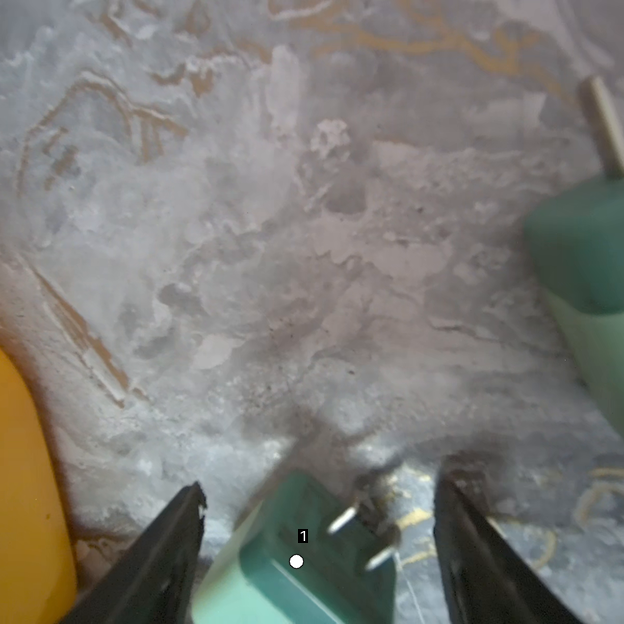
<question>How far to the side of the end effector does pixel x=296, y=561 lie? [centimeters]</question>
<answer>left 0.7 centimetres</answer>
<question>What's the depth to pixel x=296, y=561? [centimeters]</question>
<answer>around 8.1 centimetres</answer>
